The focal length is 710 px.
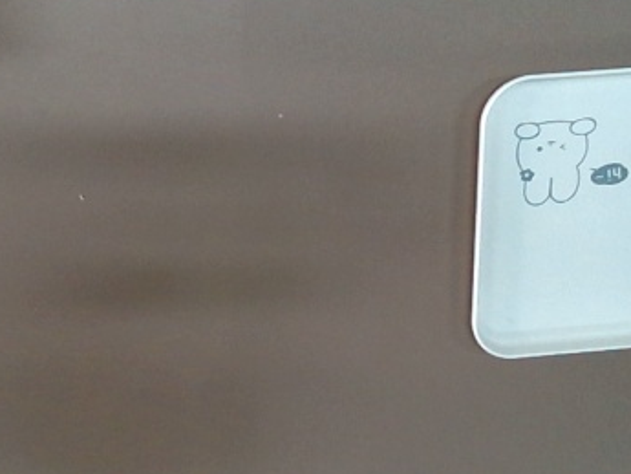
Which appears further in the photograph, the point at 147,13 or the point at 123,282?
the point at 123,282

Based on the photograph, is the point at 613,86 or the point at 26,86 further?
the point at 613,86

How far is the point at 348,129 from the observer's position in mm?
515

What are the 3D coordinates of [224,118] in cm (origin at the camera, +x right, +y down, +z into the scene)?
(-6.5, -8.3, 49.5)

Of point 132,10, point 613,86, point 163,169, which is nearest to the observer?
point 132,10

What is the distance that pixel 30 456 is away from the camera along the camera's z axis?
54.2cm

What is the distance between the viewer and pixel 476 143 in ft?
1.757

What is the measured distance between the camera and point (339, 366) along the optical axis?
56.7 cm

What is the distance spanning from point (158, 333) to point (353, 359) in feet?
0.509

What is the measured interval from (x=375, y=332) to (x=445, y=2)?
0.246 metres

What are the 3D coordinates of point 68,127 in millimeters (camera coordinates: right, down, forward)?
(-172, -77, 477)

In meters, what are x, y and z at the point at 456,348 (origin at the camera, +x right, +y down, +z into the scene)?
(0.109, 0.089, 0.581)

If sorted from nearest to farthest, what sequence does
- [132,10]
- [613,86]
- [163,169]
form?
[132,10] < [163,169] < [613,86]

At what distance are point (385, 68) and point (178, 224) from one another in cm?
18.3

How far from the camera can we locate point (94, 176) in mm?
489

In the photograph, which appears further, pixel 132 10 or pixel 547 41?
pixel 547 41

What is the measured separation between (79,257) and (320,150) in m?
0.192

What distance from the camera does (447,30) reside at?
50.8 cm

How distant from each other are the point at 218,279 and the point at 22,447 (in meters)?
0.211

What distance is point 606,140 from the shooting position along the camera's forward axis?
0.552 m

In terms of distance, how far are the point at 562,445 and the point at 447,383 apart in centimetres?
12.2

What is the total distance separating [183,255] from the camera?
51.8cm

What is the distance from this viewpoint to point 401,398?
1.918 feet
